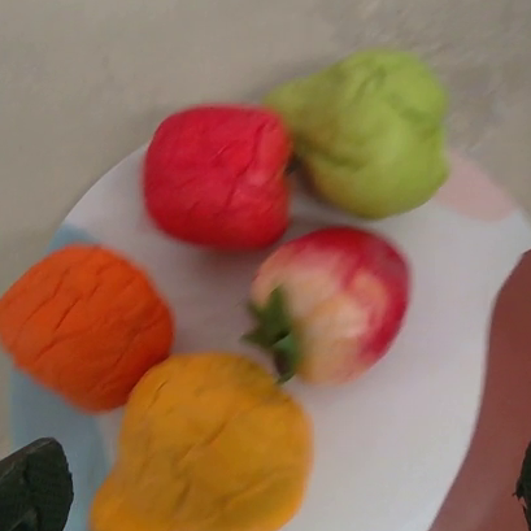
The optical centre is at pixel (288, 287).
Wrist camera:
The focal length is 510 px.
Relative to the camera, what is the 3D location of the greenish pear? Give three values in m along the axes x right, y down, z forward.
(0.028, -0.062, 0.186)
